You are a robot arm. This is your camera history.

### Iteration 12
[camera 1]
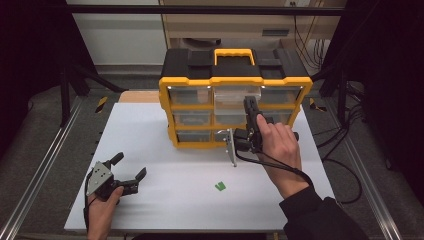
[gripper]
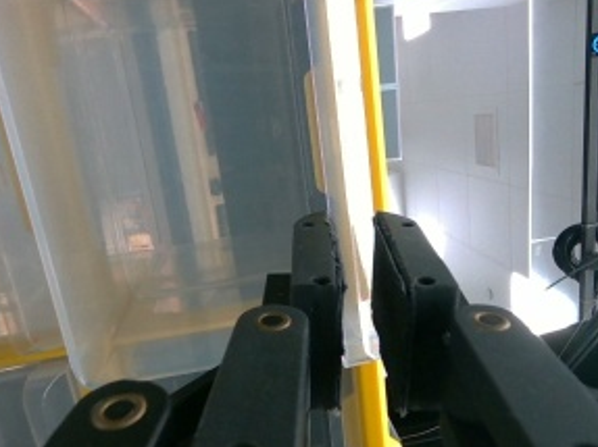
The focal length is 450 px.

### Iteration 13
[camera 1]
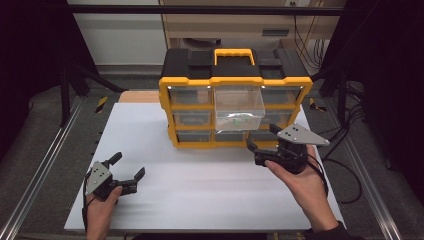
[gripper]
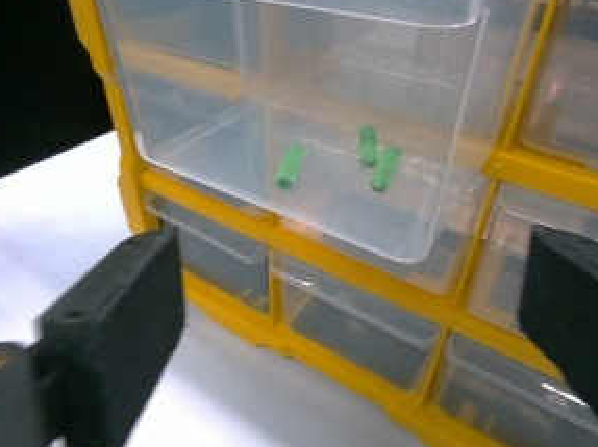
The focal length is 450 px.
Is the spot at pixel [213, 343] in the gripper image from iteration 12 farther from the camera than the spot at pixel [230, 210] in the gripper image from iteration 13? no
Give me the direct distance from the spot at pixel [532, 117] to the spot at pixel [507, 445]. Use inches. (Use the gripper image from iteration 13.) 8.1
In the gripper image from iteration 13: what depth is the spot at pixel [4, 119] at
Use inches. 44.3
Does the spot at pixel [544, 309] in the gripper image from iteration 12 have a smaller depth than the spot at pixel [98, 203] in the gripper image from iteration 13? no
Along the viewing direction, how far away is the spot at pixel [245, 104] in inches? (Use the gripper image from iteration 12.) 6.0
